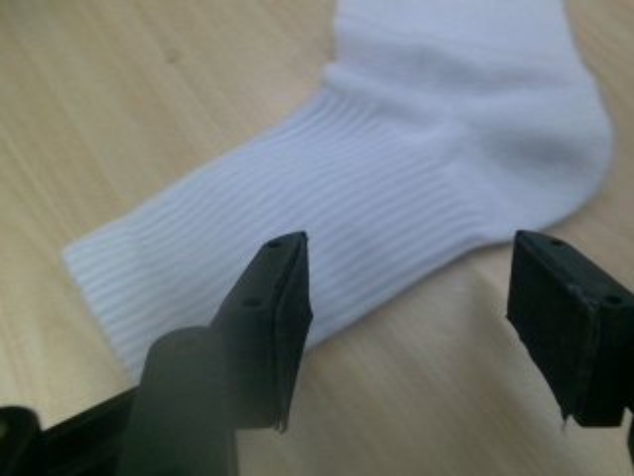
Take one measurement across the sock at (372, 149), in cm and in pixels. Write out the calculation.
Actual size ≈ 18.2 cm
Endpoints: (85, 296), (574, 46)
Size in the image = sqrt((574 - 85)^2 + (296 - 46)^2) = 549 px
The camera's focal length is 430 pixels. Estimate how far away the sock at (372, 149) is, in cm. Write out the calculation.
Distance from the camera = focal length * actual size / size in the image = 430 * 18.2 / 549 = 14.3 cm
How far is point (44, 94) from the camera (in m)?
0.158
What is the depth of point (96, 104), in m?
0.156
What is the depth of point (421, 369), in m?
0.123
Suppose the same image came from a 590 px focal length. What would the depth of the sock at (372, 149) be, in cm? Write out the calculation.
Distance from the camera = focal length * actual size / size in the image = 590 * 18.2 / 549 = 19.6 cm
